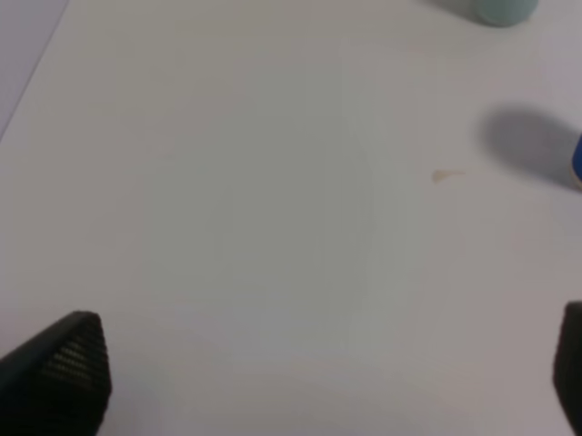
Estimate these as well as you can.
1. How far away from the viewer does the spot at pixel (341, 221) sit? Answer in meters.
0.399 m
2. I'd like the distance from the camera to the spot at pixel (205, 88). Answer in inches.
19.2 in
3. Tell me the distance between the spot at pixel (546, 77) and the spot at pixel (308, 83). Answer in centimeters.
21.0 cm
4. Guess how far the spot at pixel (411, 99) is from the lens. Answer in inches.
18.8 in
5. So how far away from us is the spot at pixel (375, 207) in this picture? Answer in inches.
16.0 in
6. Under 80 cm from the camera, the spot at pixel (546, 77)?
yes
